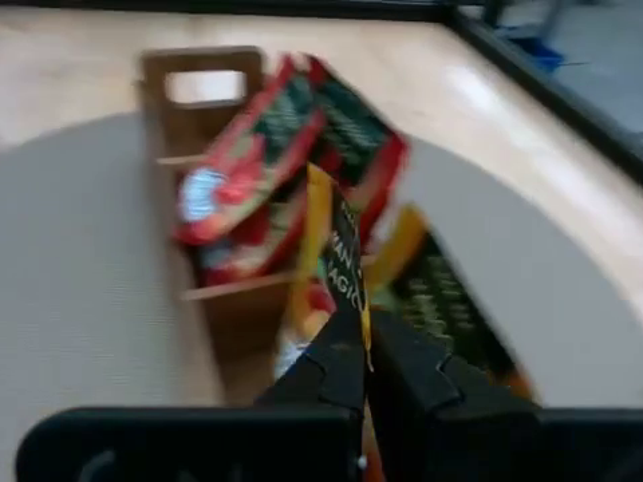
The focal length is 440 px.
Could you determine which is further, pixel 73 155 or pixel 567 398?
pixel 73 155

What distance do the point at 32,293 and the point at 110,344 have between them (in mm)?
48

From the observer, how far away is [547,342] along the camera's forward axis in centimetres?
20.2

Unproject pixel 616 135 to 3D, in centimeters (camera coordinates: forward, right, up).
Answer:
(32.7, 22.5, 8.0)

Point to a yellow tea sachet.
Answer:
(338, 255)

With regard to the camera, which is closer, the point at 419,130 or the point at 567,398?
the point at 567,398

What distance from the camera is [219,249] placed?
6.05 inches

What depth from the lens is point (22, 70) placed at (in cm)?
33.7

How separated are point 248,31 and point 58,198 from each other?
0.298 meters

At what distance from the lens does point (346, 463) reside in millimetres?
36

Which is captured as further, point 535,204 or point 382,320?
point 535,204

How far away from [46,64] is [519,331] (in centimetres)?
39.4

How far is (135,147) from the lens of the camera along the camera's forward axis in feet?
0.910

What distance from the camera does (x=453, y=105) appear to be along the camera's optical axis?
0.374 metres

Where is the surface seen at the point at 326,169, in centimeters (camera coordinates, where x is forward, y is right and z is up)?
(14.9, 0.2, 2.5)

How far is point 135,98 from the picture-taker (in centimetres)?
32.5

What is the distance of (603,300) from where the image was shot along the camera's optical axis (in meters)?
0.225

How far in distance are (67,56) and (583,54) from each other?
137.09 inches
